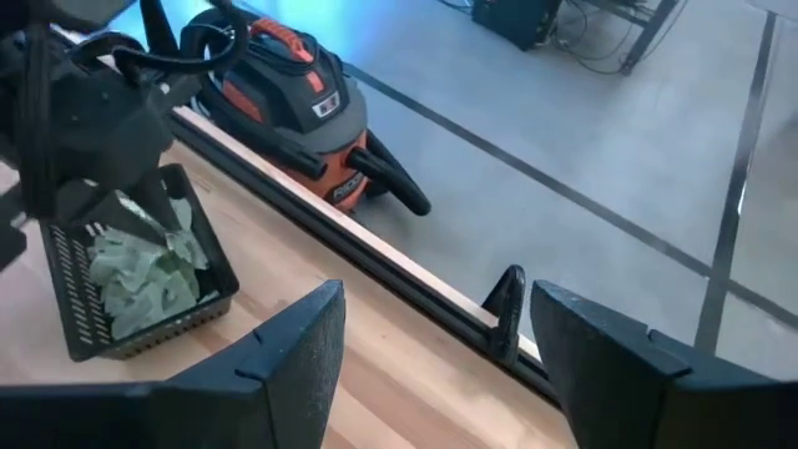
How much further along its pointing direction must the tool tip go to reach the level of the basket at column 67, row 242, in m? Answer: 0.219 m
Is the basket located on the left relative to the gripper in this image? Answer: yes
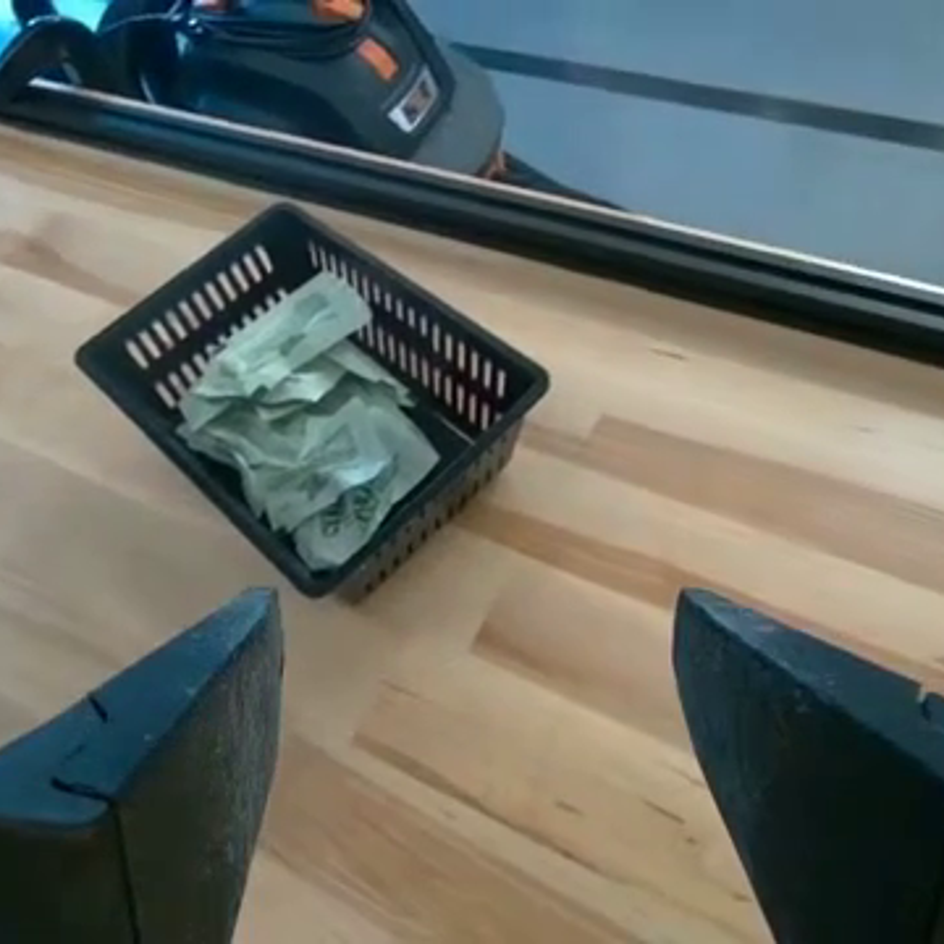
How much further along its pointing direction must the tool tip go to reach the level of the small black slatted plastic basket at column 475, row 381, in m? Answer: 0.221 m
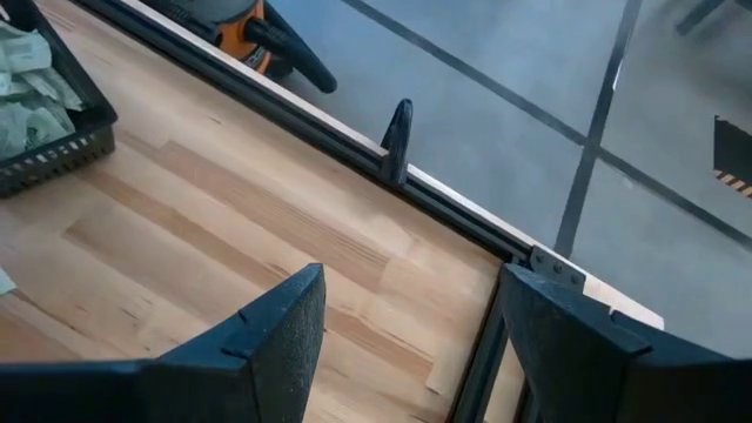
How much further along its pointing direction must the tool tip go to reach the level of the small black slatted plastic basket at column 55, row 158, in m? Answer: 0.174 m
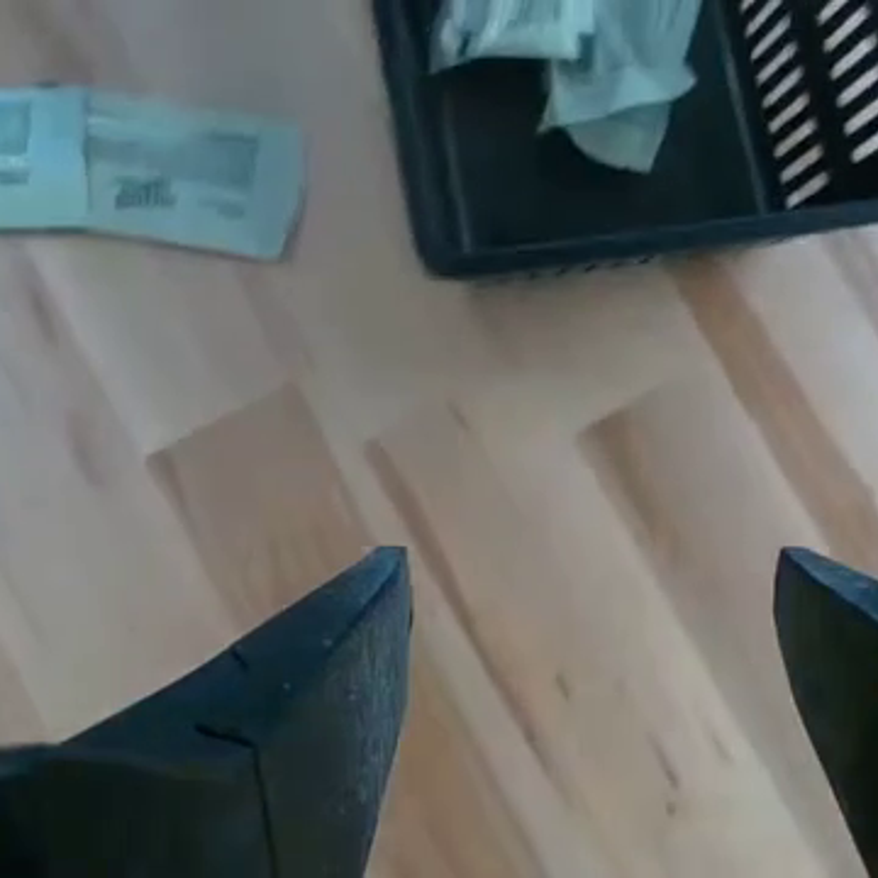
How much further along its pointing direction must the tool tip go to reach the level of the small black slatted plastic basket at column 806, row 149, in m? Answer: 0.113 m
